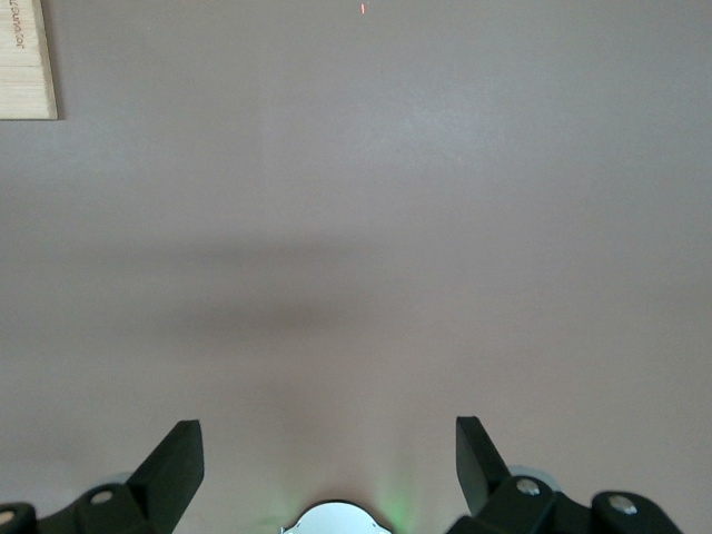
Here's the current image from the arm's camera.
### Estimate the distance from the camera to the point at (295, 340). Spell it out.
Sixty-five centimetres.

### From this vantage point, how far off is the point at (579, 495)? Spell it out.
Seventy centimetres.

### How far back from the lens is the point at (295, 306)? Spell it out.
Sixty-four centimetres.

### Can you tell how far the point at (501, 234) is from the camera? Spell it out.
Sixty-one centimetres.

